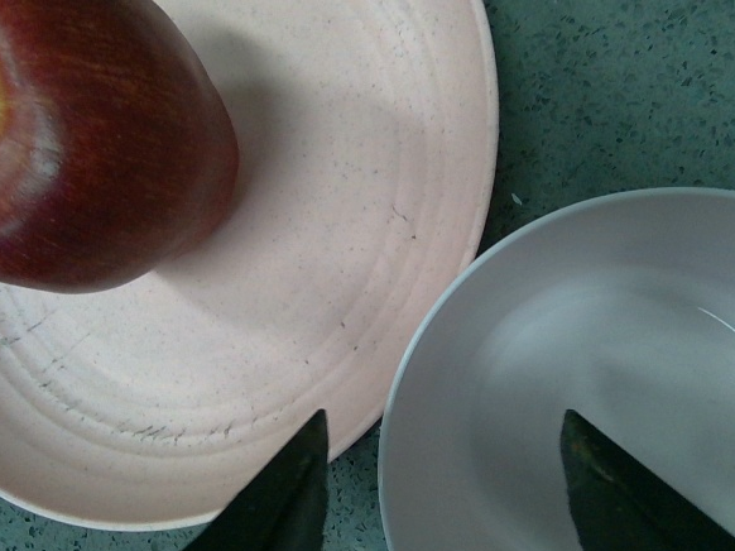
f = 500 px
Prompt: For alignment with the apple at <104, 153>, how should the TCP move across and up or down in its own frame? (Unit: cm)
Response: In the gripper's own frame, pointing the fingers straight at the apple at <104, 153> calls for a shift of 7.1 cm to the left and 4.5 cm up.

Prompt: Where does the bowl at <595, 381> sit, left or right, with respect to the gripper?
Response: Should be right.

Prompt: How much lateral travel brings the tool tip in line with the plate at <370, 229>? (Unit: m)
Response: 0.016 m to the left to line up with the plate at <370, 229>.

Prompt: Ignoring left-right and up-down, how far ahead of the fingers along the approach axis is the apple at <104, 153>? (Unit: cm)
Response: 3.4 cm in the pointing direction.

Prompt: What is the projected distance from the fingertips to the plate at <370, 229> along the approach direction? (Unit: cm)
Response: I'd say 7.5 cm.

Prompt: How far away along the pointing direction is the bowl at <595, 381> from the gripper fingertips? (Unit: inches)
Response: Roughly 1.5 in.

